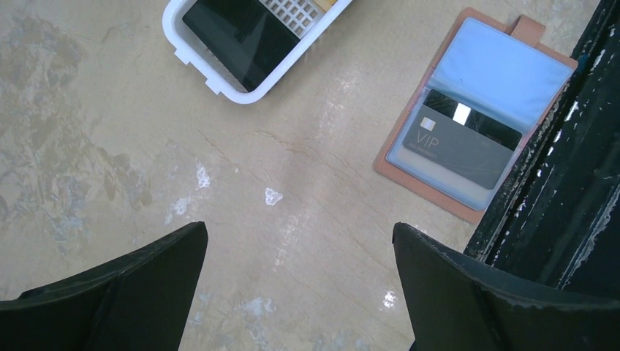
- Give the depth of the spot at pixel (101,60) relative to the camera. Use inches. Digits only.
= 11.7
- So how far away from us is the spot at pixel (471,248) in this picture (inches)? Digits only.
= 11.1
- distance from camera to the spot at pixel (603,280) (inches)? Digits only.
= 10.5
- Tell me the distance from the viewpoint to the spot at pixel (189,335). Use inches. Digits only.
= 12.3
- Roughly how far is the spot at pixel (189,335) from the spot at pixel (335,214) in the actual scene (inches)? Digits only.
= 7.5
